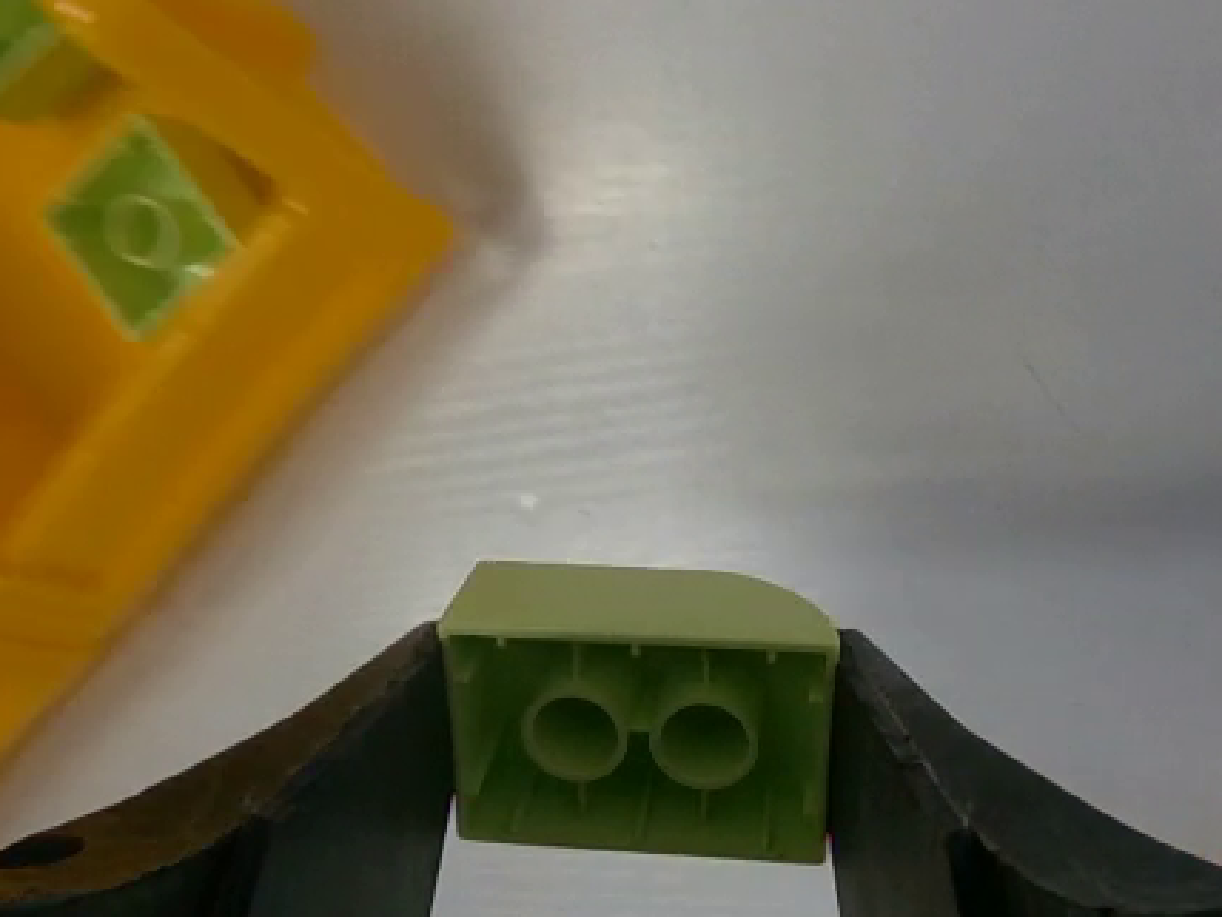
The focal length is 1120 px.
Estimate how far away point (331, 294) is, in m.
0.19
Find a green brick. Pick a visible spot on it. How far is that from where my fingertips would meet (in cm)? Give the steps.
Where the fingertips would meet: at (640, 657), depth ≈ 14.9 cm
Green brick: at (636, 710), depth ≈ 13.5 cm
Forward = object depth - fingertip depth = 13.5 - 14.9 = -1.4 cm
Right of the fingertips ≈ 0.0 cm
Down from the fingertips ≈ 0.5 cm
Distance = sqrt(forward^2 + right^2 + down^2) = sqrt((-1.4)^2 + 0.0^2 + 0.5^2) = 1.5 cm
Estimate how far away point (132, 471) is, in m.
0.20
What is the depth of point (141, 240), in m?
0.21
